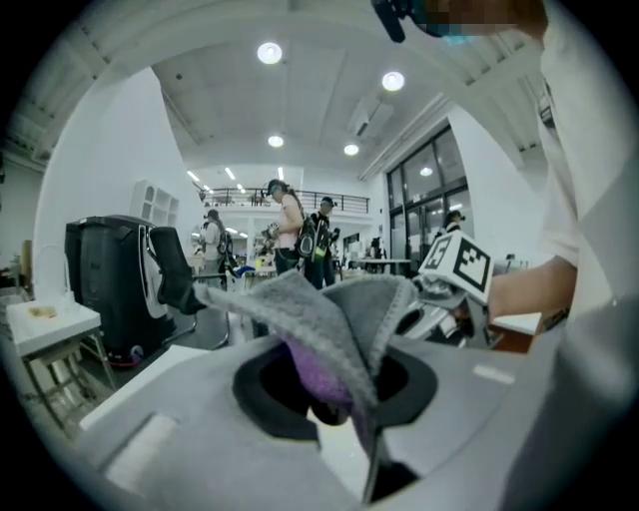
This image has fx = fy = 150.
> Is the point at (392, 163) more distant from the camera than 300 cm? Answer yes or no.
yes
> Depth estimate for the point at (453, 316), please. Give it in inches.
5.4 in.
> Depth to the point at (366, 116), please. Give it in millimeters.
Maybe 3429 mm.
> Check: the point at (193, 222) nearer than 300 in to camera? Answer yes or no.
yes
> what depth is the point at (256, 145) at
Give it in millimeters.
I'd estimate 5213 mm.
